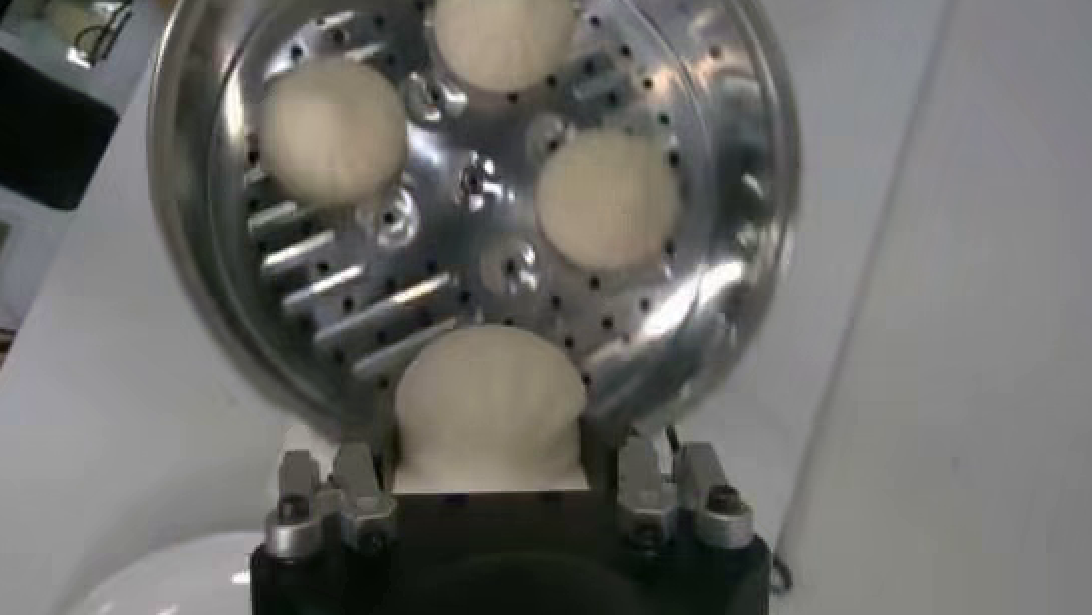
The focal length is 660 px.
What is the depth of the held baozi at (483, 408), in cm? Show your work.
True size ≈ 6.6 cm
Edge pixels: (395, 408), (582, 408)
Size in pixels = 582 − 395 = 187 px
Depth = focal length × true size ÷ size in pixels = 660 × 6.6 ÷ 187 = 23.3 cm
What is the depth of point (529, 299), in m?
0.362
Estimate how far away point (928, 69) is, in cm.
57.5
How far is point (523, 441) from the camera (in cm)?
22.7
